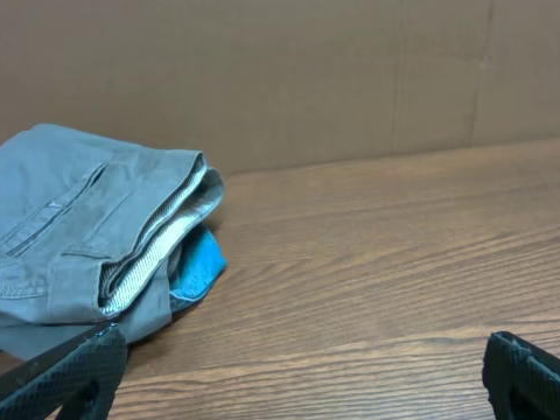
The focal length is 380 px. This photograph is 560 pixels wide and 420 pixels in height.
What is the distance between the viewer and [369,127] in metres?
0.606

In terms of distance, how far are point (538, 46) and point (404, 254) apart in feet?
1.458

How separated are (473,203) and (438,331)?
0.234 meters

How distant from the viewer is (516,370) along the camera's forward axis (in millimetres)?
78

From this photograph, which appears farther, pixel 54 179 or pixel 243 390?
pixel 54 179

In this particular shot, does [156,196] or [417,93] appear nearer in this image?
[156,196]

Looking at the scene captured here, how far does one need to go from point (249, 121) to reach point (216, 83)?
7.3cm

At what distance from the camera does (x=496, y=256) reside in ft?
1.235

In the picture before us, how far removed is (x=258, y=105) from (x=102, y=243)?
33.9 cm

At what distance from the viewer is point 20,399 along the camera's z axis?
0.065m

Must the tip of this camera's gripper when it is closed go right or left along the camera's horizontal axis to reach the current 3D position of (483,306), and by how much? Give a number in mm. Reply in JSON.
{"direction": "right", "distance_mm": 173}

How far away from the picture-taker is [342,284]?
0.366 metres

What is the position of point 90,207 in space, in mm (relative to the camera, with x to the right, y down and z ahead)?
(-169, -3, 351)

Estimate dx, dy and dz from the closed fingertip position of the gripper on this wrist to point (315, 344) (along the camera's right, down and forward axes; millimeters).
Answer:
(23, 75, 211)

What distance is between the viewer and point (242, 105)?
0.568 metres

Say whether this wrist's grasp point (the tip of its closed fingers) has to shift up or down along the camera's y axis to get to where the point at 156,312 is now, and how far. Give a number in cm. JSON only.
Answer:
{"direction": "down", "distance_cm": 4.4}

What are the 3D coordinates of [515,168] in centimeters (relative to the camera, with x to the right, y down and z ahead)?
(35.7, -6.3, 54.7)

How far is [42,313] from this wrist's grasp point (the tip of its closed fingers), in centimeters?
23.9

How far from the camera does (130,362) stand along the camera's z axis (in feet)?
1.020

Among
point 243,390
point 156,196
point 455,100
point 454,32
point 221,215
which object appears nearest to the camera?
point 243,390

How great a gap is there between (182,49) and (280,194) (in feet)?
0.774

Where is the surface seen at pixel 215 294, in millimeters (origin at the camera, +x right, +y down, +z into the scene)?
(-62, 82, 372)

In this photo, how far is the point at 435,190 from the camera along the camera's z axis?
51.2 centimetres

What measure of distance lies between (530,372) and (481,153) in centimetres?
61.7

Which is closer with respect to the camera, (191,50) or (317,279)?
(317,279)

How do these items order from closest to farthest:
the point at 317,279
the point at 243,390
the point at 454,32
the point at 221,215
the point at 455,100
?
the point at 243,390 < the point at 317,279 < the point at 221,215 < the point at 454,32 < the point at 455,100

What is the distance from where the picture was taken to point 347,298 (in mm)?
347
